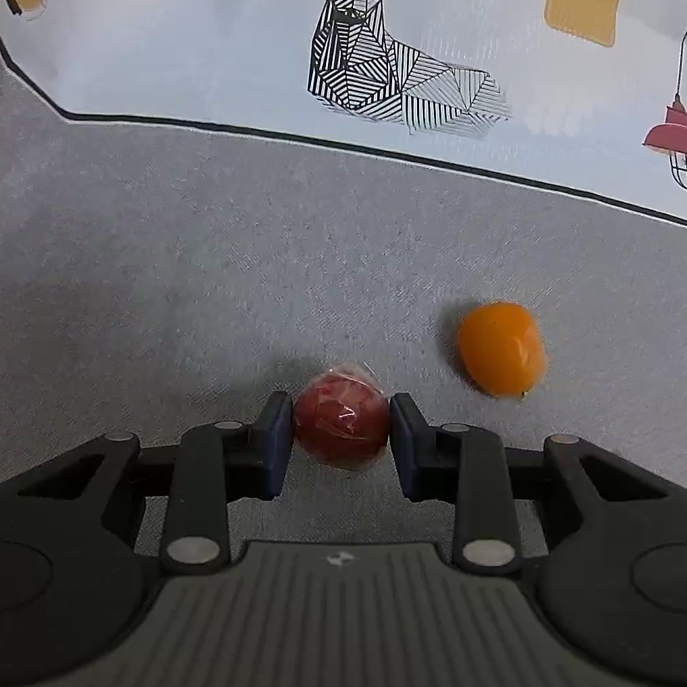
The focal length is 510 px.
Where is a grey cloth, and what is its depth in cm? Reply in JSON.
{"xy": [156, 271], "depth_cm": 20.5}
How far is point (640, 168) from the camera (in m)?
0.294
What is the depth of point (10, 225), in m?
0.196
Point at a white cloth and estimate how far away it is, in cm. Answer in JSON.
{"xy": [198, 34], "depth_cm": 26.6}
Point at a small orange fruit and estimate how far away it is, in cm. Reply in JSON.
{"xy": [501, 348], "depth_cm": 19.2}
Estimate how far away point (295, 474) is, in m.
0.179
